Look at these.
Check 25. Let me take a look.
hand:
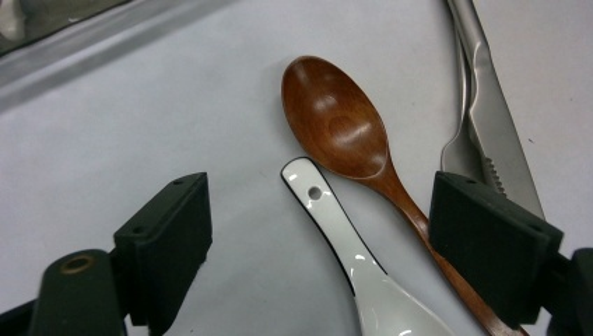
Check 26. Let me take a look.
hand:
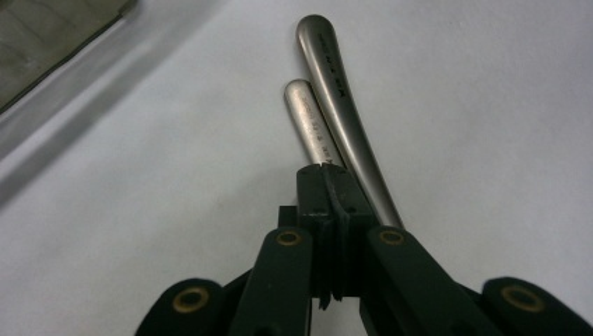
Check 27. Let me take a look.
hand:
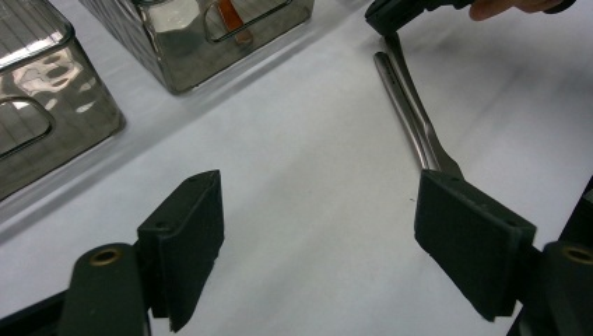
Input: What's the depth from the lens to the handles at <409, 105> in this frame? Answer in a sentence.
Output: The handles at <409, 105> are at a depth of 24.7 centimeters.
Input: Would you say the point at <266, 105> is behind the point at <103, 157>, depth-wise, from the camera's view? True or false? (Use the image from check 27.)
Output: True.
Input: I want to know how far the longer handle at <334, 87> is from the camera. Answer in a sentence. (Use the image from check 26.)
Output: From the look of it, the longer handle at <334, 87> is 10.3 centimeters from the camera.
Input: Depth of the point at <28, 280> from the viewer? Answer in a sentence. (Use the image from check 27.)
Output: The estimated depth of the point at <28, 280> from the camera is 16.2 centimeters.
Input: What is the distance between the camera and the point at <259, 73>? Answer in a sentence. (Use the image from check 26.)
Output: The range from the camera to the point at <259, 73> is 12.2 centimeters.
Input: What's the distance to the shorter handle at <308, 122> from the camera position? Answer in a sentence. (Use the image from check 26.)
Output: The estimated depth of the shorter handle at <308, 122> from the camera is 11.4 centimeters.
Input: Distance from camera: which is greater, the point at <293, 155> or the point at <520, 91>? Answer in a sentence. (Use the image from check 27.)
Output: Of the point at <293, 155> and the point at <520, 91>, the camera is farther from the point at <520, 91>.
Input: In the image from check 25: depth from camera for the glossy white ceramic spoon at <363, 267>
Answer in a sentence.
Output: The camera is separated from the glossy white ceramic spoon at <363, 267> by 14.1 centimeters.
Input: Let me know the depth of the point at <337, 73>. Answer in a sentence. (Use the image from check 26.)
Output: The distance between the camera and the point at <337, 73> comes out to 10.5 centimeters.
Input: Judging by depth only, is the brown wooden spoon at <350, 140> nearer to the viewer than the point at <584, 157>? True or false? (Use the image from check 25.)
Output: True.
